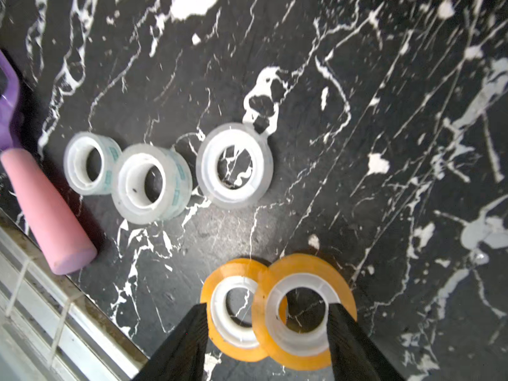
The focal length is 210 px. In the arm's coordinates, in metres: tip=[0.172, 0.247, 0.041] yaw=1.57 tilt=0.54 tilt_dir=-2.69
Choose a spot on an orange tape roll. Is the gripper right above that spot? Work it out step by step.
Orange tape roll: pixel (301, 351)
Where the gripper would land: (277, 298)
Gap right in the image ≈ 0.012 m
Gap up in the image ≈ -0.026 m
Image right, in the arm's axes = (cos(yaw), sin(yaw)) = (cos(1.57), sin(1.57)) = (0.001, 1.000)
Image up, in the arm's axes = (-sin(yaw), cos(yaw)) = (-1.000, 0.001)
Move = gap right × image right + gap up × image up = 0.012 × (0.001, 1.000) + (-0.026) × (-1.000, 0.001) = (0.026, 0.012) m
Goal = tip + move = (0.172, 0.247) + (0.026, 0.012) = (0.198, 0.259) m
Distance to move = √(0.026² + 0.012²) = 0.029 m
Lined up (within 0.02 m)? 0.029 ≥ 0.02, so no
